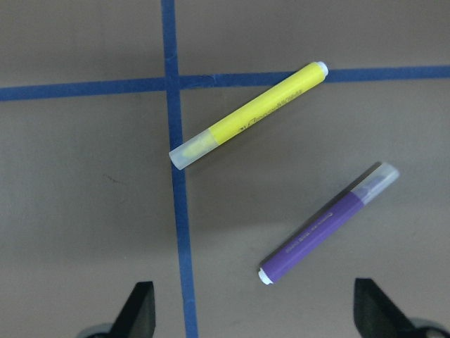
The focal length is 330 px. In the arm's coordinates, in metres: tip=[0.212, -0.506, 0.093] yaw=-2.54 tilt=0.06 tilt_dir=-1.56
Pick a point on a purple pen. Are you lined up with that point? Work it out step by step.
Purple pen: pixel (380, 179)
Spot straight below the gripper: (240, 235)
Offset right in the image ~ 0.109 m
Offset up in the image ~ 0.042 m
Image right, in the arm's axes = (cos(yaw), sin(yaw)) = (cos(-2.54), sin(-2.54)) = (-0.824, -0.566)
Image up, in the arm's axes = (-sin(yaw), cos(yaw)) = (0.566, -0.824)
Move = offset right * image right + offset up * image up = 0.109 * (-0.824, -0.566) + 0.042 * (0.566, -0.824) = (-0.066, -0.096) m
New position = tip + move = (0.212, -0.506) + (-0.066, -0.096) = (0.146, -0.602) m
Distance to move = sqrt((-0.066)**2 + (-0.096)**2) = 0.116 m
Lined up (within 0.02 m)? 0.116 >= 0.02, so no
